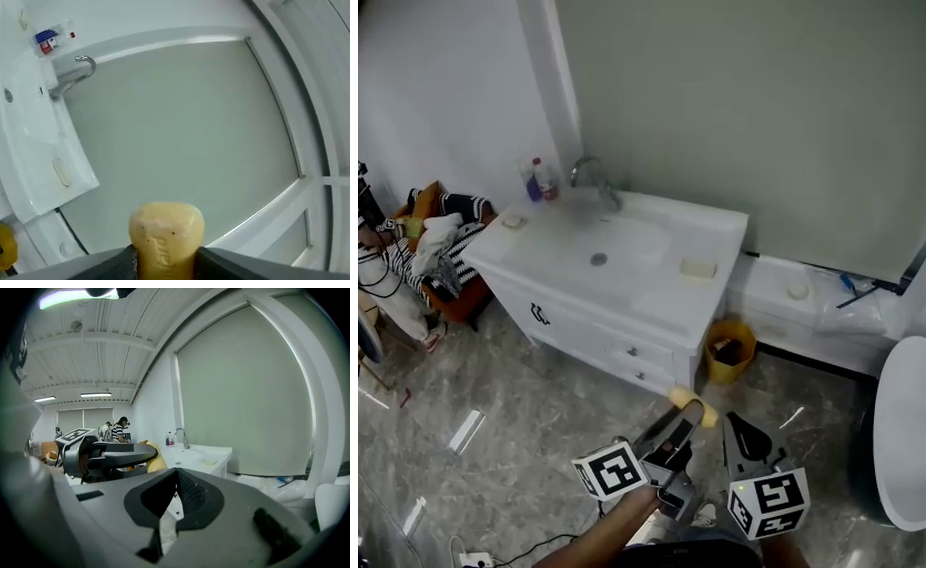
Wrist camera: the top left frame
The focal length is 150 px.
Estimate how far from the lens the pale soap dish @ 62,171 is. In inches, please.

about 16.9 in

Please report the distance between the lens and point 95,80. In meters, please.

about 0.929 m

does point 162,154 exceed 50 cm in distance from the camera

yes

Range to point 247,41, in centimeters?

about 150.4 cm

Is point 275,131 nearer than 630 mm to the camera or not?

no

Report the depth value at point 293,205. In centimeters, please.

about 111.9 cm

